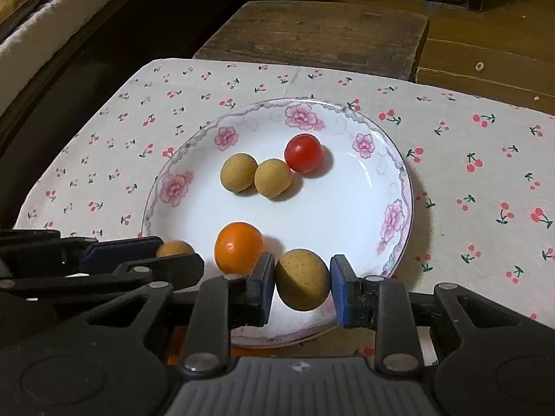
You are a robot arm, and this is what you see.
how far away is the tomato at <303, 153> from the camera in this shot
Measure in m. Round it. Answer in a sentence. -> The distance from the camera to the tomato at <303, 153> is 0.24m.
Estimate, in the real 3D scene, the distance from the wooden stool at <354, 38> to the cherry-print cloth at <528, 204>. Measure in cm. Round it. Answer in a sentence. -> As the crow flies, the wooden stool at <354, 38> to the cherry-print cloth at <528, 204> is 27cm.
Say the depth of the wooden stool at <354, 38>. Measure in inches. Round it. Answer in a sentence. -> The wooden stool at <354, 38> appears at a camera distance of 14in.
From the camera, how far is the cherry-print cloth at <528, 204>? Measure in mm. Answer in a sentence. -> The depth of the cherry-print cloth at <528, 204> is 207mm.
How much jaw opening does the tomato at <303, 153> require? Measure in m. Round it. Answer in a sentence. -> A grasp on the tomato at <303, 153> requires a jaw opening of about 0.03m.
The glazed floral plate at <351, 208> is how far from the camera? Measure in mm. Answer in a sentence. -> Looking through the camera, the glazed floral plate at <351, 208> is about 231mm away.
